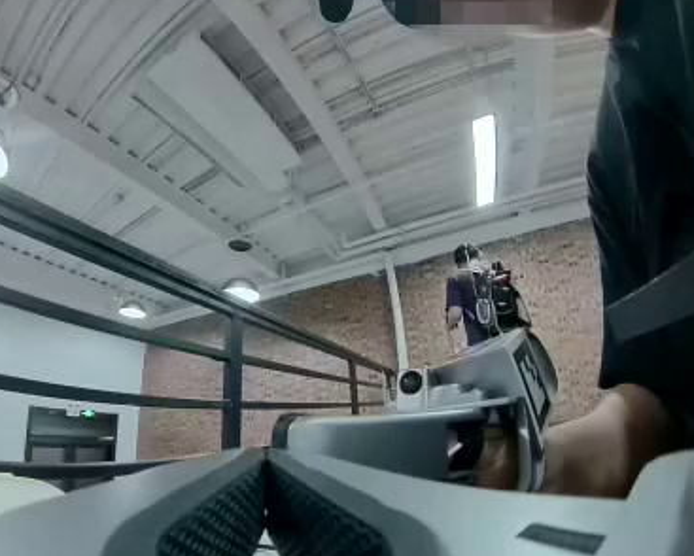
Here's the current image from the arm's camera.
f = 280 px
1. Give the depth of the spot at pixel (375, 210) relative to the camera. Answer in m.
It's about 4.283 m away.
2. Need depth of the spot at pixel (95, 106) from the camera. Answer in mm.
Around 2117 mm.
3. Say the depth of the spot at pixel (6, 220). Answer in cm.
Maybe 40.6 cm.
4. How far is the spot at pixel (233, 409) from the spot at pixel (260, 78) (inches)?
approx 117.7 in
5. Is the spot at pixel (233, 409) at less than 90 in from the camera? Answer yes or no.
Yes.
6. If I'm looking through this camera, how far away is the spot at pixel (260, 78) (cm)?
Looks like 251.1 cm.
